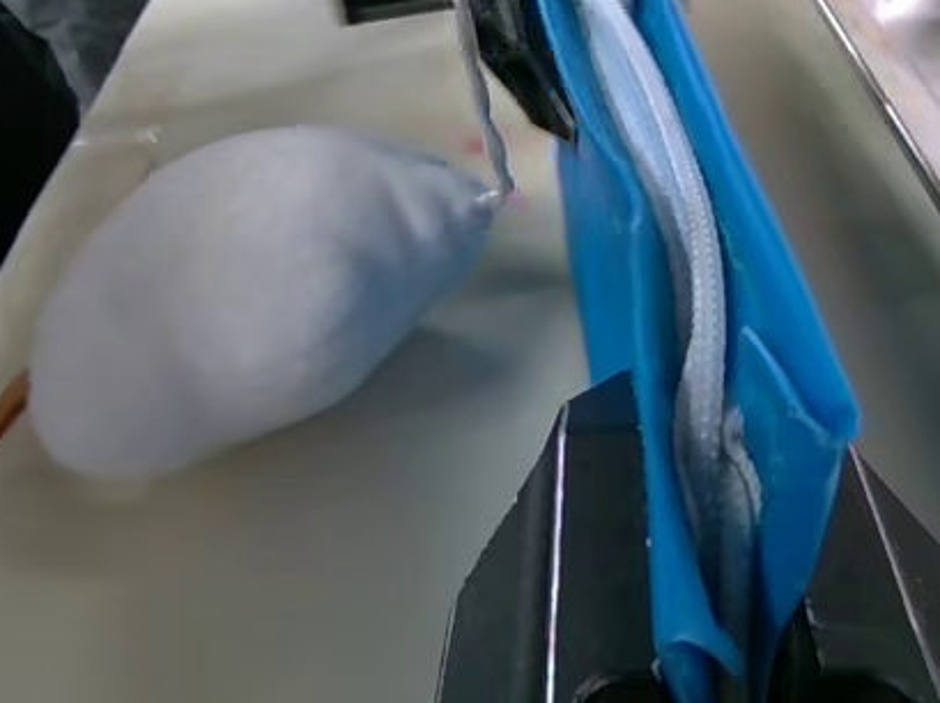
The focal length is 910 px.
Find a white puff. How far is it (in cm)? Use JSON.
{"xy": [260, 274], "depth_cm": 15.4}
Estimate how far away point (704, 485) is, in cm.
7.1
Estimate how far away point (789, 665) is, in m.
0.062
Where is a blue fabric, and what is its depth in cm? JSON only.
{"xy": [787, 380], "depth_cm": 6.7}
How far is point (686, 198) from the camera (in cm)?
8.5
